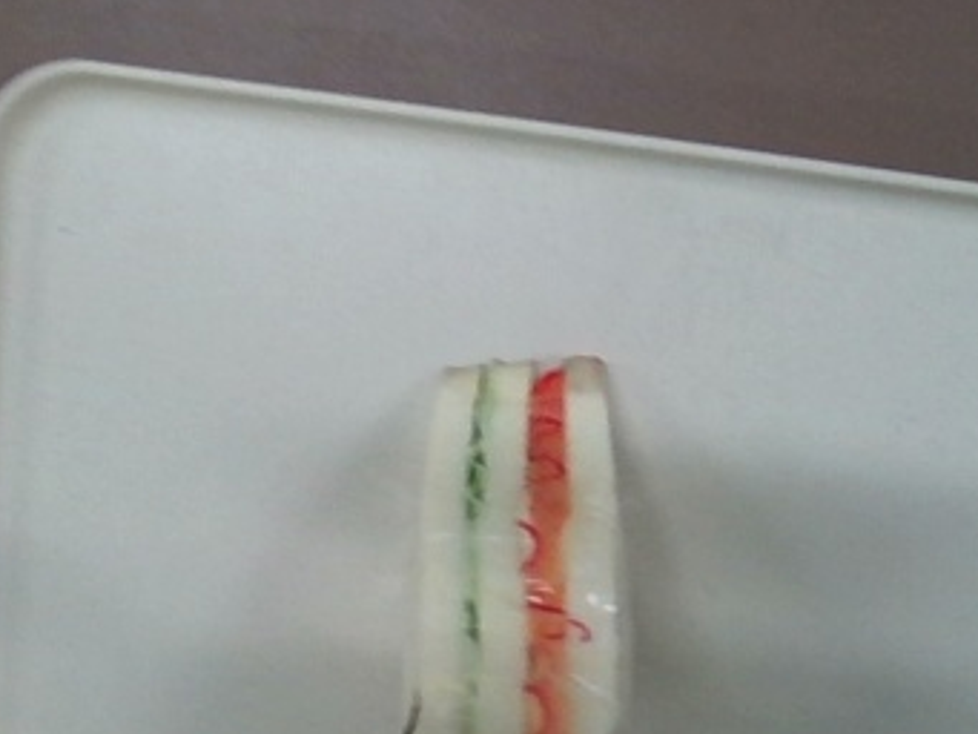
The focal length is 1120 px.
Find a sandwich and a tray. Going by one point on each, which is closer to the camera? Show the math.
Sandwich: at (520, 635), depth ≈ 28.1 cm
Tray: at (199, 388), depth ≈ 33.8 cm
Depths: 28.1 < 33.8
Closer: sandwich
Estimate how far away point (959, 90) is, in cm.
30.2
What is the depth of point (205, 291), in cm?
33.2
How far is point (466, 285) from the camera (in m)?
0.32
